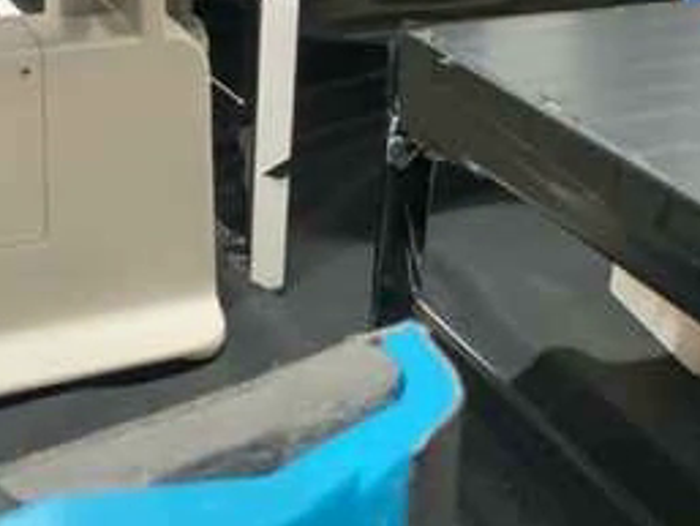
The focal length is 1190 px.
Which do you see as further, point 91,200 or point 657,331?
point 657,331

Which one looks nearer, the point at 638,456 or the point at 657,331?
the point at 638,456

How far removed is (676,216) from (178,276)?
245 mm

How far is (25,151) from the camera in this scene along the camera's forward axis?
1.308 ft

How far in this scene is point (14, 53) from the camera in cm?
38.3

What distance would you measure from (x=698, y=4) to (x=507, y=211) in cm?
21.1

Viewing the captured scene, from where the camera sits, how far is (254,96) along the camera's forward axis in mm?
459

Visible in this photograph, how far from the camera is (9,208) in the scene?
0.404 meters

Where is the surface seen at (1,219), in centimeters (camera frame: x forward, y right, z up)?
(40.5, -12.1, 1.5)

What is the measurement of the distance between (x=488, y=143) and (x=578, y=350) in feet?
0.618

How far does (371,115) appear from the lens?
672 mm

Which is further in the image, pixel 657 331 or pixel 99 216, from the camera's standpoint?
pixel 657 331

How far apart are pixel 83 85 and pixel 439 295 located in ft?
0.583

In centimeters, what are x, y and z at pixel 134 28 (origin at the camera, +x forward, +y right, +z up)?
(40.1, -7.4, 8.1)

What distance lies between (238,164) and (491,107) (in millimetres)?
233

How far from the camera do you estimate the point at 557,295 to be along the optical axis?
19.88 inches

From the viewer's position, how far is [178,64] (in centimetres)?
40.9

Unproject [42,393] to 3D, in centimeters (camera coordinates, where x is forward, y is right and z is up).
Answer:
(43.9, -11.4, -4.9)

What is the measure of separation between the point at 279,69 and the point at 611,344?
0.169 meters

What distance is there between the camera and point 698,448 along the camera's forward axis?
1.388 feet

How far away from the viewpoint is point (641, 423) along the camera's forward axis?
43.2 cm
